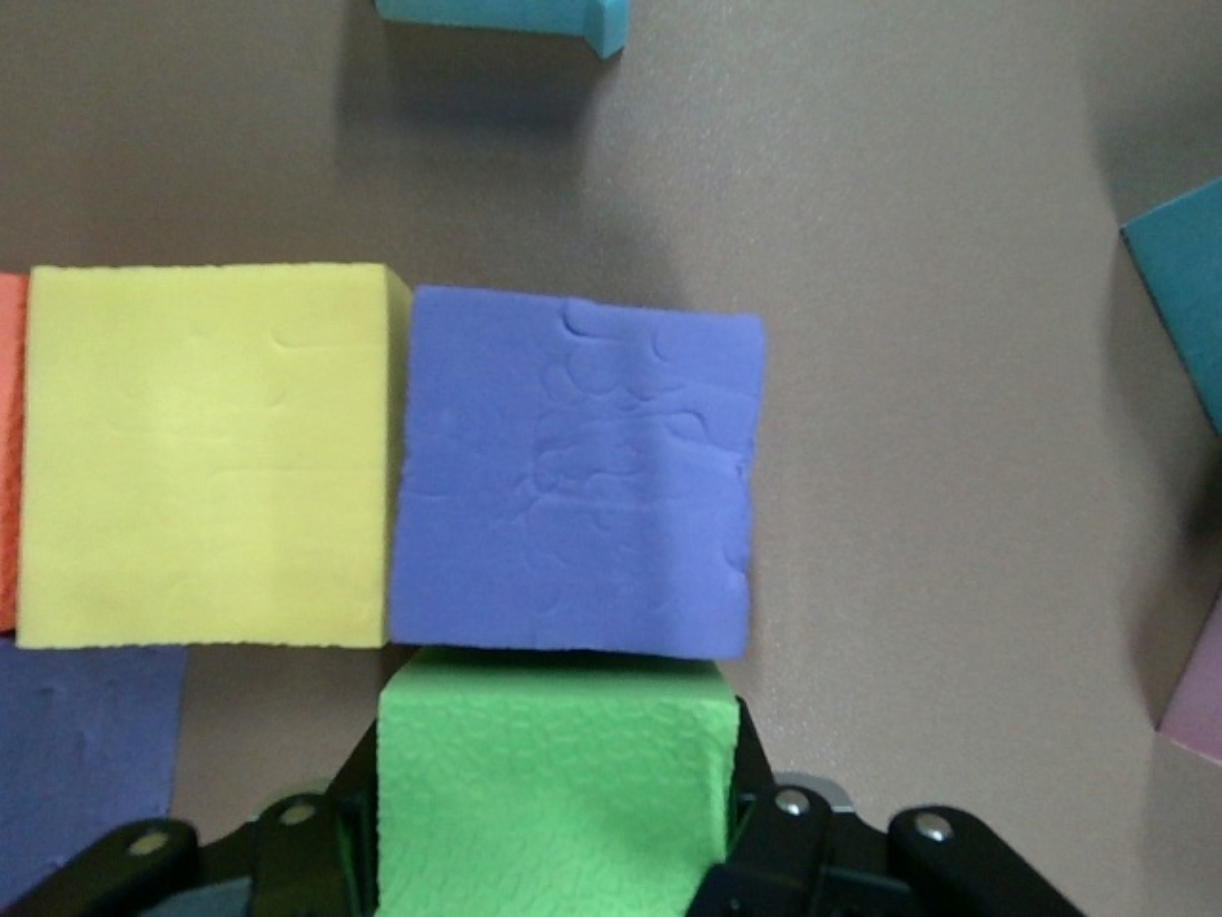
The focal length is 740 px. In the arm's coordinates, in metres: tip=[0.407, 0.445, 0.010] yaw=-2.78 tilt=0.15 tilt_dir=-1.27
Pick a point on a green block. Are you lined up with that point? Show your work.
Green block: at (556, 784)
Going straight down, the gripper lands at: (566, 730)
Gap right in the picture ≈ 0.000 m
Gap up in the picture ≈ 0.006 m (as if seen from straight overhead; perspective puts the point's pixel below the landing spot)
Picture right, in the arm's axes = (cos(yaw), sin(yaw)) = (cos(-2.78), sin(-2.78)) = (-0.935, -0.354)
Picture up, in the arm's axes = (-sin(yaw), cos(yaw)) = (0.354, -0.935)
Move = gap right × picture right + gap up × picture up = 0.000 × (-0.935, -0.354) + 0.006 × (0.354, -0.935) = (0.002, -0.006) m
Goal = tip + move = (0.407, 0.445) + (0.002, -0.006) = (0.409, 0.439) m
Length of the move = √(0.002² + (-0.006)²) = 0.006 m
Lined up (within 0.02 m)? 0.006 < 0.02, so yes
